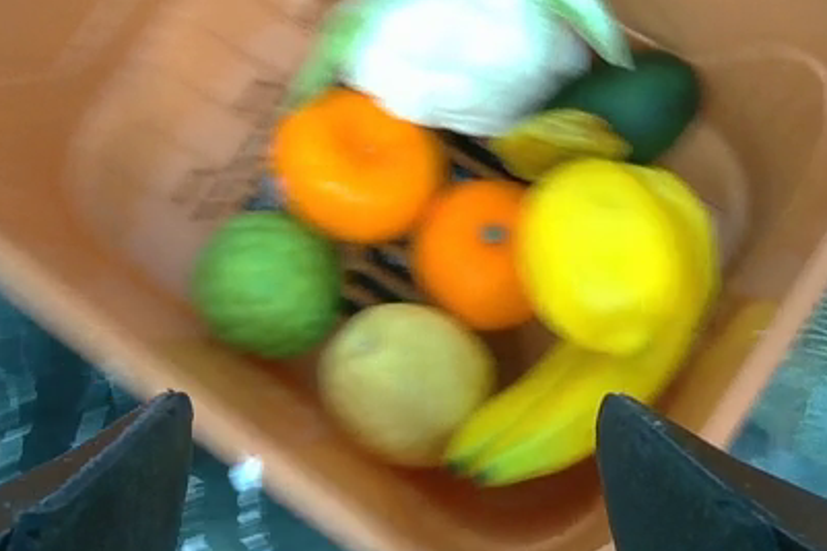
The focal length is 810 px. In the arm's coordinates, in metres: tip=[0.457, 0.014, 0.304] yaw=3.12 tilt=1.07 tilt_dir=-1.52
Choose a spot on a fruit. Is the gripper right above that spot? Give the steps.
Fruit: pixel (401, 374)
Going straight down, the gripper lands at: (461, 442)
Gap right in the image ≈ -0.027 m
Gap up in the image ≈ 0.030 m
Image right, in the arm's axes = (cos(yaw), sin(yaw)) = (cos(3.12), sin(3.12)) = (-1.000, 0.022)
Image up, in the arm's axes = (-sin(yaw), cos(yaw)) = (-0.022, -1.000)
Move = gap right × image right + gap up × image up = -0.027 × (-1.000, 0.022) + 0.030 × (-0.022, -1.000) = (0.026, -0.031) m
Target = tip + move = (0.457, 0.014) + (0.026, -0.031) = (0.483, -0.017) m
Distance to move = √(0.026² + (-0.031)²) = 0.040 m
Lined up (within 0.02 m)? 0.040 ≥ 0.02, so no
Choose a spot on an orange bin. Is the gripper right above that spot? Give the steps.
Orange bin: pixel (60, 89)
Going straight down, the gripper lands at: (461, 442)
Gap right in the image ≈ -0.218 m
Gap up in the image ≈ 0.193 m
Image right, in the arm's axes = (cos(yaw), sin(yaw)) = (cos(3.12), sin(3.12)) = (-1.000, 0.022)
Image up, in the arm's axes = (-sin(yaw), cos(yaw)) = (-0.022, -1.000)
Move = gap right × image right + gap up × image up = -0.218 × (-1.000, 0.022) + 0.193 × (-0.022, -1.000) = (0.214, -0.198) m
Target = tip + move = (0.457, 0.014) + (0.214, -0.198) = (0.671, -0.184) m
Distance to move = √(0.214² + (-0.198)²) = 0.292 m
Lined up (within 0.02 m)? 0.292 ≥ 0.02, so no
